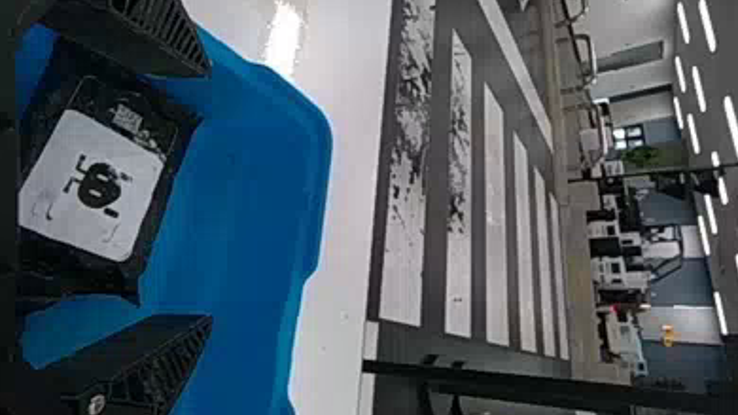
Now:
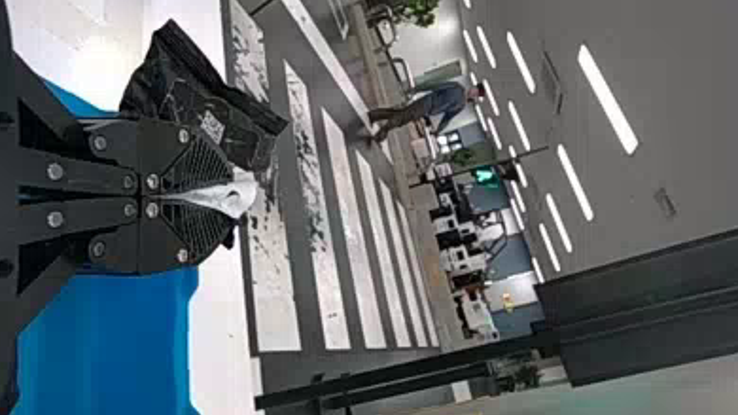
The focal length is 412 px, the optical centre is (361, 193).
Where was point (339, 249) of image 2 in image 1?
[477, 234]
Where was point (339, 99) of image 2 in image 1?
[505, 75]
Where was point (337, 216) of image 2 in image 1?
[481, 200]
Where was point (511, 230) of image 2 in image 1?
[691, 252]
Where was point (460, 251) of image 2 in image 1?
[616, 263]
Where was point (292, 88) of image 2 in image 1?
[457, 59]
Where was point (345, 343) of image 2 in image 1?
[465, 331]
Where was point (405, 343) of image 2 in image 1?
[530, 348]
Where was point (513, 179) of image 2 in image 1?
[709, 192]
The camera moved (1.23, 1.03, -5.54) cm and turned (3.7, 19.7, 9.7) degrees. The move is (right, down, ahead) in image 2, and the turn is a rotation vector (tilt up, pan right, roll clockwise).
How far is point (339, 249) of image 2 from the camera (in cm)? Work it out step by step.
Match in image 1: (477, 234)
Lens distortion: small
With the camera's turn undone = (477, 234) rotated by (-3.7, -19.7, -9.7) degrees = (341, 251)
Shift in x = 341 - 339 = 2 px, too small to triangulate
Estimated depth ≈ 321.5 cm
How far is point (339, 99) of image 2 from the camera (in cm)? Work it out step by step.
Match in image 1: (505, 75)
Lens distortion: small
With the camera's turn undone = (505, 75) rotated by (-3.7, -19.7, -9.7) degrees = (339, 99)
Shift in x = 339 - 339 = 0 px, too small to triangulate
Estimated depth ≈ 480.6 cm
